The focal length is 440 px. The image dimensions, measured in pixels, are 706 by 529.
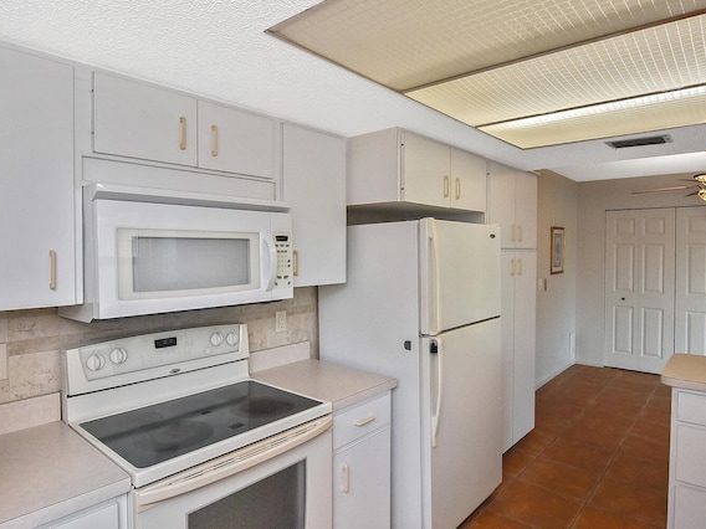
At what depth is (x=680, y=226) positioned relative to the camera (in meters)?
5.01

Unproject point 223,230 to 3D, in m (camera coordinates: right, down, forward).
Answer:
(-0.51, -0.13, 1.76)

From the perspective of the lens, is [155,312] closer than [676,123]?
Yes

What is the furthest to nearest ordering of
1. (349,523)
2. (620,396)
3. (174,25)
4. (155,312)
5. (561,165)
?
(620,396) → (561,165) → (349,523) → (155,312) → (174,25)

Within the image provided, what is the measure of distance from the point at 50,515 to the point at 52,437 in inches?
18.4

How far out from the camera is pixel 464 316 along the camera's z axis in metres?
2.35

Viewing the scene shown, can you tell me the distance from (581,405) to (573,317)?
1.76 metres

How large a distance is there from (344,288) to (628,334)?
4629 millimetres

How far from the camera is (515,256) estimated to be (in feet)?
10.7

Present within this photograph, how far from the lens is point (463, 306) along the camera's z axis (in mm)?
2336

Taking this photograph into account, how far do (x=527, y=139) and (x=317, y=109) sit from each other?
4.66 ft

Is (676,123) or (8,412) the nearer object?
(8,412)

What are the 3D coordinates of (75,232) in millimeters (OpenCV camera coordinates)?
(-905, -103, 1478)

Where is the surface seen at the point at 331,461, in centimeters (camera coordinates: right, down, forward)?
(-9, 81, 184)

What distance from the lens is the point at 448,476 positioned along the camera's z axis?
2259 millimetres

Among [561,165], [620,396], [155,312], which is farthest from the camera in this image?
[620,396]

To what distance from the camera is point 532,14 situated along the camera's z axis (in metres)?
1.24

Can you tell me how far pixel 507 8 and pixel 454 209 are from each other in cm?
152

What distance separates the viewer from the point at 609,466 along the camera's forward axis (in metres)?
3.12

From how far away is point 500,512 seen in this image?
259 cm

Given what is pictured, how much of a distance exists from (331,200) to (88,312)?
1194mm

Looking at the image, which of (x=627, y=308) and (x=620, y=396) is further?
(x=627, y=308)

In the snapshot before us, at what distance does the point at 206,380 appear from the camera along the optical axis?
6.66ft
